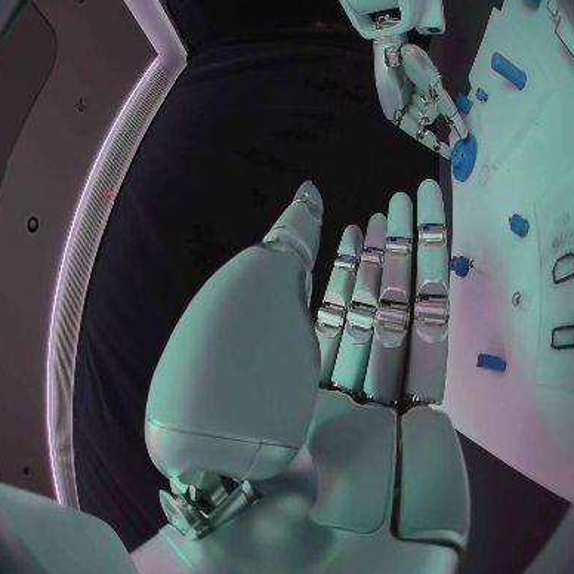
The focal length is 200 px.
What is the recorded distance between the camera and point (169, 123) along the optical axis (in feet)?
3.10

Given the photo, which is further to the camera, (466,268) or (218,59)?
(218,59)

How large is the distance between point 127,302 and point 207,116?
85.8 cm

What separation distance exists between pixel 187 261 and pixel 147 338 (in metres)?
0.33

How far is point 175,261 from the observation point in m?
0.76

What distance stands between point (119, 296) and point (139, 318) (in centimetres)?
22.0

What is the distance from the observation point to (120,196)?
0.96 m

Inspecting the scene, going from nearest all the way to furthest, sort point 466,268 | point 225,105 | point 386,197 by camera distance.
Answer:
1. point 466,268
2. point 386,197
3. point 225,105

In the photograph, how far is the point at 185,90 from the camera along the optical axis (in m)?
0.97

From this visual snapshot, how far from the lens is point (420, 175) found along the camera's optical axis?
0.57 metres

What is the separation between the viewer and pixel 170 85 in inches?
40.87

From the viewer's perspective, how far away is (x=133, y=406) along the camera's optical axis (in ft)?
2.33

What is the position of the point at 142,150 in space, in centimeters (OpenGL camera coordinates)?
(-93.7, 68.8, -97.7)

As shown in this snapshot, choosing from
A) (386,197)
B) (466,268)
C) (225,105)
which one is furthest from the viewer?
(225,105)

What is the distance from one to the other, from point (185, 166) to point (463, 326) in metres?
1.08

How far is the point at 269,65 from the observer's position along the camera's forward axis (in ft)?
2.65

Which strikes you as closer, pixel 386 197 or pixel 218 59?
pixel 386 197

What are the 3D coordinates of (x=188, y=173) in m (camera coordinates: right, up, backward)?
(-0.464, 0.418, -0.817)

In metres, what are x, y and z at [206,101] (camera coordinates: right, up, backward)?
(-0.459, 0.825, -0.882)

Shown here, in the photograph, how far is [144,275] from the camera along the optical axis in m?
0.80

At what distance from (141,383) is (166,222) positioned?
1.945ft

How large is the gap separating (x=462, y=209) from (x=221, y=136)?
0.94 m

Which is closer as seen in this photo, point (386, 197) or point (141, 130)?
point (386, 197)
